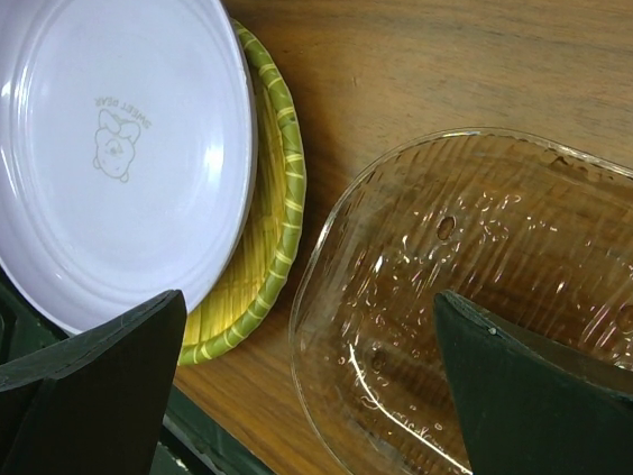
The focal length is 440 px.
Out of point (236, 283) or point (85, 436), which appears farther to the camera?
point (236, 283)

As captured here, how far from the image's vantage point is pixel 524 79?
6.12 inches

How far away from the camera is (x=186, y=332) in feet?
0.715

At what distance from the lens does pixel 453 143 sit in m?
0.164

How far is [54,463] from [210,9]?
0.168 m

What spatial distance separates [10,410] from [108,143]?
195 mm

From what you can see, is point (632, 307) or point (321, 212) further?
point (321, 212)

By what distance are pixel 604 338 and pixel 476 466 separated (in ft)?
0.224

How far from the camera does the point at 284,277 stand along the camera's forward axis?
0.183 metres

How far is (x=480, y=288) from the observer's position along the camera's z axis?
0.537 ft

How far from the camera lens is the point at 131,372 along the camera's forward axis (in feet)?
0.343

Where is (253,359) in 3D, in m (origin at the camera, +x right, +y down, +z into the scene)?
(-0.032, 0.062, 0.222)

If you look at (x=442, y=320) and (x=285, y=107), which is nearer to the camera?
(x=442, y=320)

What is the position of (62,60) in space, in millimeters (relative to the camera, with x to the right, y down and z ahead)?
(-136, -95, 235)

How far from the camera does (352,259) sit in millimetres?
186

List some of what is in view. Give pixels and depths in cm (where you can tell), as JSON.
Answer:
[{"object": "lavender plate", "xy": [110, 138], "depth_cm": 23.0}, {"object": "yellow-green plate", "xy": [269, 206], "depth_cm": 19.0}, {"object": "clear glass dish", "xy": [515, 239]}]

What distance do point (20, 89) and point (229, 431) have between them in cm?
22.4

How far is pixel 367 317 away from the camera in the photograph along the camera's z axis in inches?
7.32
